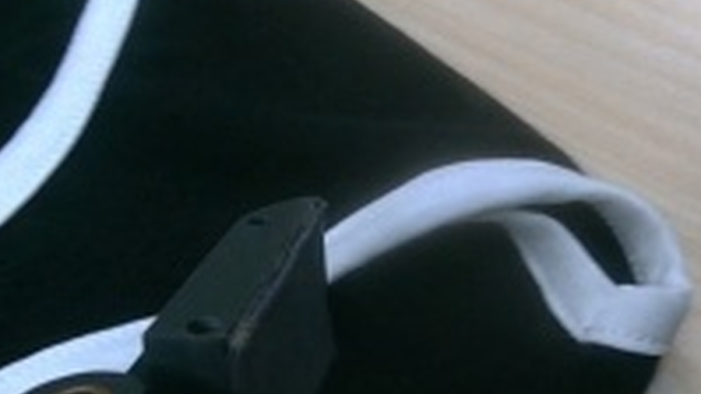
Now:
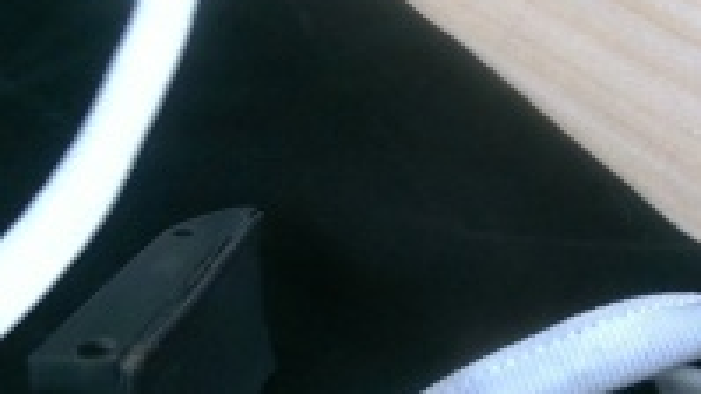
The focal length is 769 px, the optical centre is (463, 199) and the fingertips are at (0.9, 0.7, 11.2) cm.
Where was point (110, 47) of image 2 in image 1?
[73, 23]
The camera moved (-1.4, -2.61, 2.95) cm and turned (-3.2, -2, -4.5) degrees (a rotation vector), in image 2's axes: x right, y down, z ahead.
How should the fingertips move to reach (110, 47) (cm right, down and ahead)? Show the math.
Match in image 1: (73, 23)
Lens distortion: small
Corrected for the turn = (73, 23) rotated by (3.2, 2, 4.5) degrees = (117, -49)
Disparity in y = -49 - 47 = -96 px
Pixels from centre = -49 - 199 = -248 px
Depth = (focal length × move down - pixels from centre × move ahead) / disparity = (769 × (-2.61) - (-248) × 2.95) / (-96) = (-2007.09 - (-731.6)) / (-96) = -1275.49 / (-96) = 13.3 cm
Right of the camera = (x - centre x) × depth / focal length = (110 - 463) × 13.3 / 769 = -6.1 cm
Down from the camera = (y - centre y) × depth / focal length = (47 - 199) × 13.3 / 769 = -2.6 cm
Offset = (right, down, depth) - fingertips = (-6.1, -2.6, 13.3) - (0.9, 0.7, 11.2) = (-7.0, -3.3, 2.1) cm
Would closing now pinch that exact spot? no
